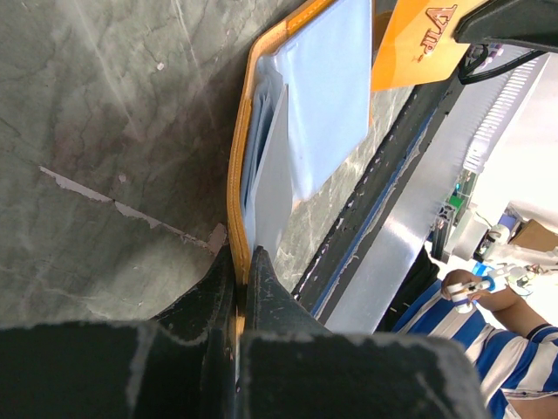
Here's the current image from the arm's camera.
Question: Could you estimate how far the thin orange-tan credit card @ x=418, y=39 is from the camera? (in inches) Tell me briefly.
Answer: The z-distance from the camera to the thin orange-tan credit card @ x=418, y=39 is 7.5 inches.

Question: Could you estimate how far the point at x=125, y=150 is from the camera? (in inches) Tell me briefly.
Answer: The z-distance from the camera to the point at x=125, y=150 is 4.5 inches.

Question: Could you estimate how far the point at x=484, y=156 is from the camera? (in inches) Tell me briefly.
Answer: The z-distance from the camera to the point at x=484, y=156 is 26.8 inches.

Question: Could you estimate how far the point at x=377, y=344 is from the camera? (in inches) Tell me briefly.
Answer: The z-distance from the camera to the point at x=377, y=344 is 1.3 inches.

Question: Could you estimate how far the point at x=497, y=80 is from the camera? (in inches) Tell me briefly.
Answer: The z-distance from the camera to the point at x=497, y=80 is 24.8 inches.

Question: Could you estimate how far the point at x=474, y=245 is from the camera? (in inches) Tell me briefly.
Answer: The z-distance from the camera to the point at x=474, y=245 is 39.2 inches.

